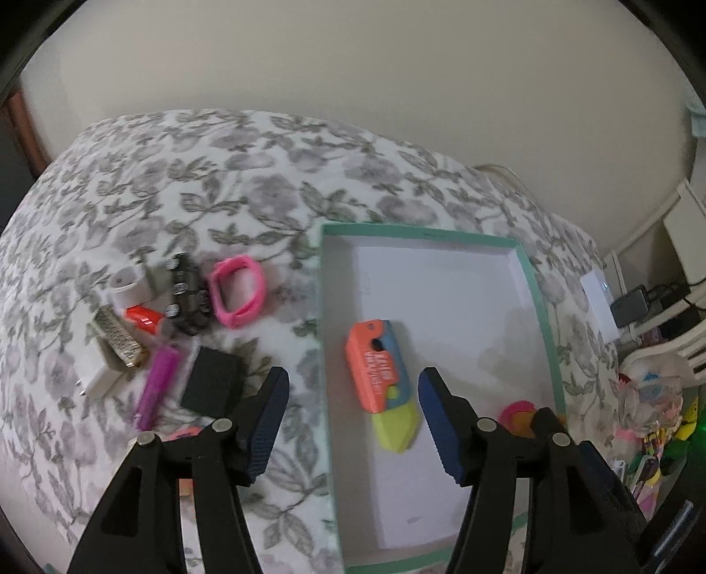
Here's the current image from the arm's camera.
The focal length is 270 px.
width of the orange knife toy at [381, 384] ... 41 mm.
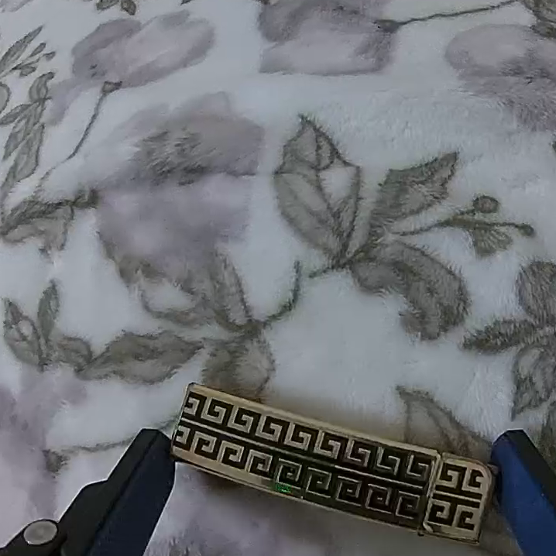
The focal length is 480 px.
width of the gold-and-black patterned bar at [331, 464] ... 19 mm.
